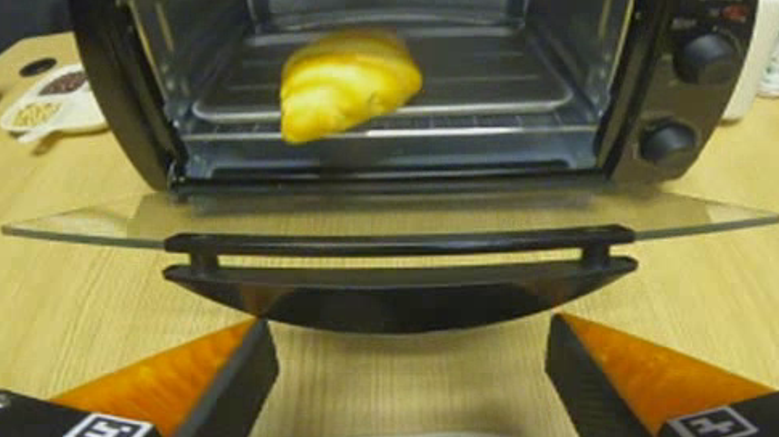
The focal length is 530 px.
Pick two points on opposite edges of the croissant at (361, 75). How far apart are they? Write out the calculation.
Real span ≈ 8.0 cm
Edges: (280, 103), (411, 59)
Span in pixels = sqrt((411 - 280)^2 + (103 - 59)^2) = 138 px
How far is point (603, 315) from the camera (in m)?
0.25
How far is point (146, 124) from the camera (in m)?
0.30
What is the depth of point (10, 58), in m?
0.74
